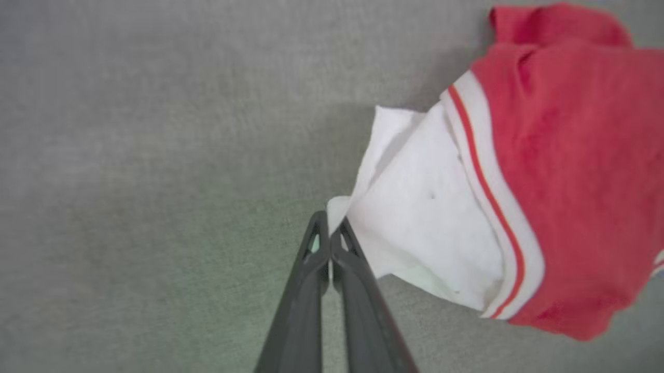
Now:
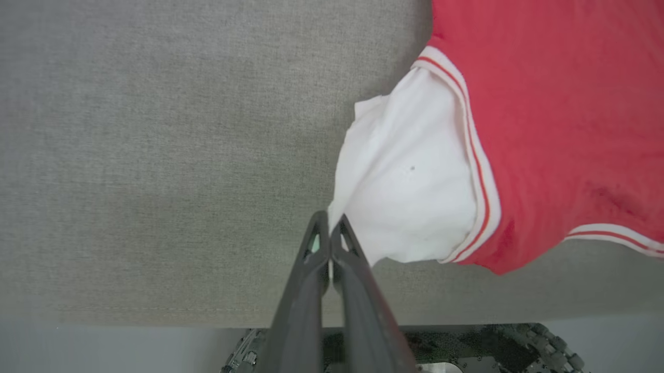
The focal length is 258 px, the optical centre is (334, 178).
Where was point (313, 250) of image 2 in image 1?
on the gripper
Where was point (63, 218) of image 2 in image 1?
out of view
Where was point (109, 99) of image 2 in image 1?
out of view
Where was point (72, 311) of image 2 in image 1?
out of view
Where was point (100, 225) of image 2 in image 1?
out of view
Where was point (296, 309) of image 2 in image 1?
on the gripper
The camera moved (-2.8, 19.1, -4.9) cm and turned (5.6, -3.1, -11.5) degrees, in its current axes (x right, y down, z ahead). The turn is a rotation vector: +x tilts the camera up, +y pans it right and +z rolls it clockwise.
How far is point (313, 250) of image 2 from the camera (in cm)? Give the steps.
Same point in image 1: it moves with the camera, so can't triangulate
Depth by eye: about 8.2 cm
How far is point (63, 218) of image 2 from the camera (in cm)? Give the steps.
Same point in image 1: out of view, so can't triangulate
Depth by eye: about 15.5 cm
